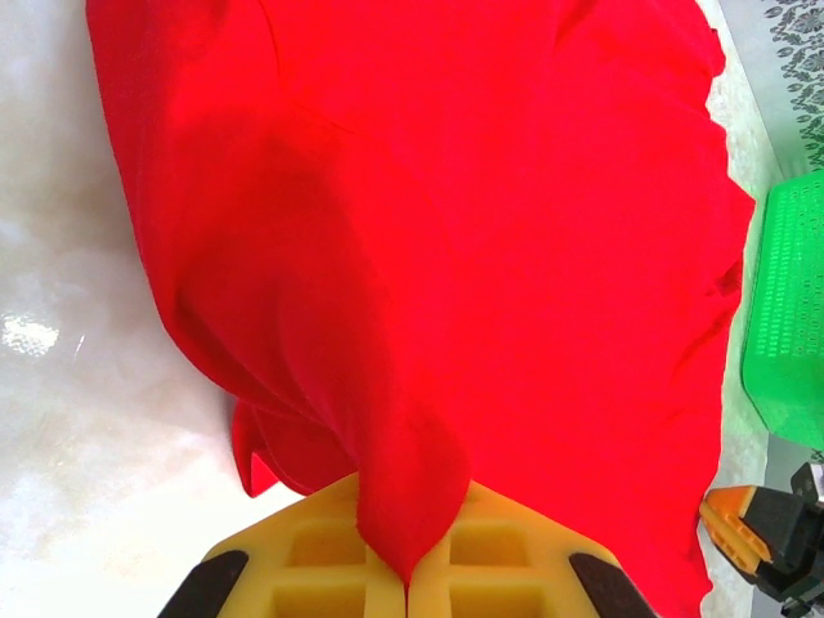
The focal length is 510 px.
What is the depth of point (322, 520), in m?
0.07
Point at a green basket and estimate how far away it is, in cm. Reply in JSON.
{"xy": [782, 367], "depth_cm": 55.4}
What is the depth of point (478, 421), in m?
0.27
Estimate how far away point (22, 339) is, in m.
0.14
